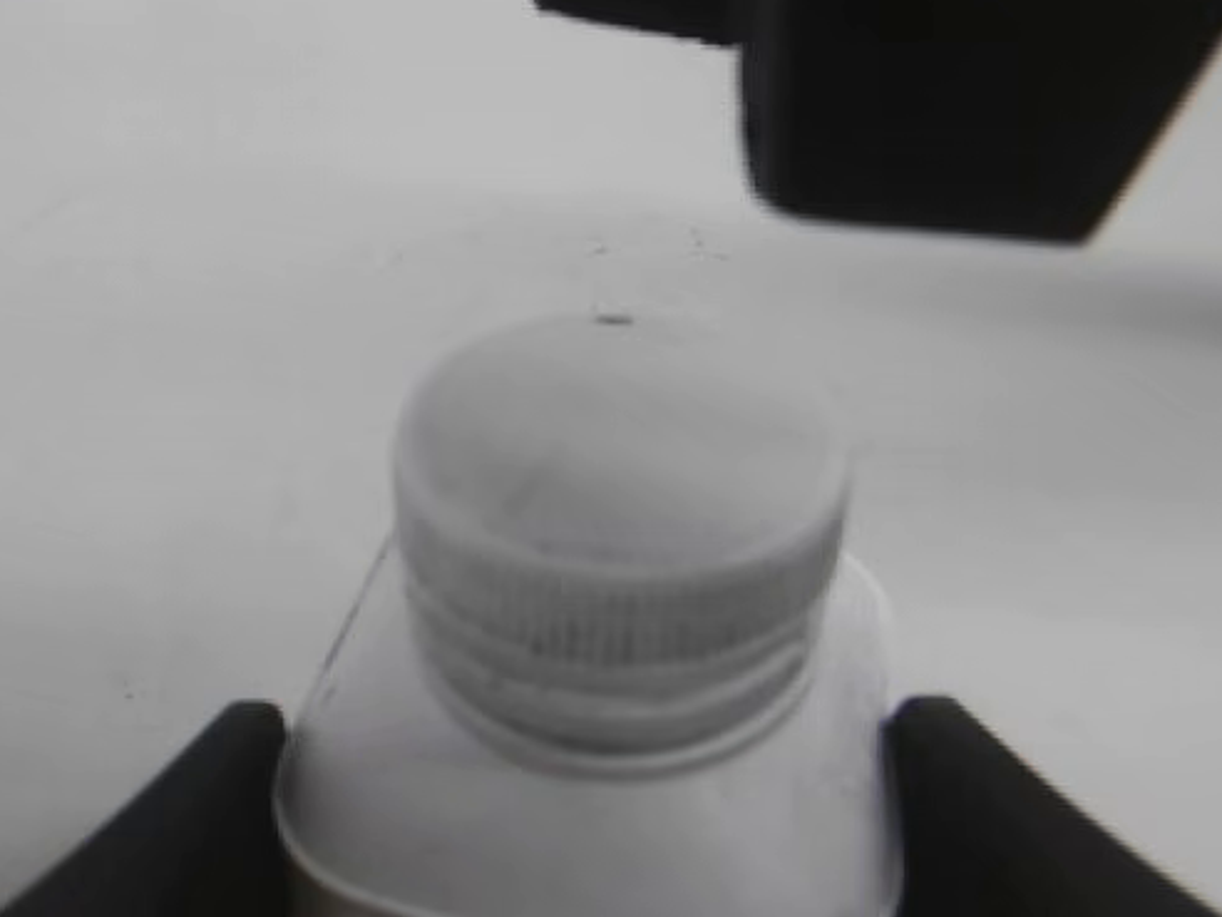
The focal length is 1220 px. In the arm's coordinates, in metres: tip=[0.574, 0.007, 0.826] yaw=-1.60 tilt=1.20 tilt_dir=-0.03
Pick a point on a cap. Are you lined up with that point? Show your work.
Cap: at (624, 535)
Where the gripper would land if it went straight down: (589, 799)
Error right in the image ≈ 0.002 m
Error up in the image ≈ -0.001 m
Image right, in the arm's axes = (cos(yaw), sin(yaw)) = (cos(-1.60), sin(-1.60)) = (-0.029, -1.000)
Image up, in the arm's axes = (-sin(yaw), cos(yaw)) = (1.000, -0.029)
Move = error right × image right + error up × image up = 0.002 × (-0.029, -1.000) + (-0.001) × (1.000, -0.029) = (-0.001, -0.002) m
New position = tip + move = (0.574, 0.007) + (-0.001, -0.002) = (0.573, 0.005) m
Distance to move = √((-0.001)² + (-0.002)²) = 0.002 m
Lined up (within 0.02 m)? 0.002 < 0.02, so yes
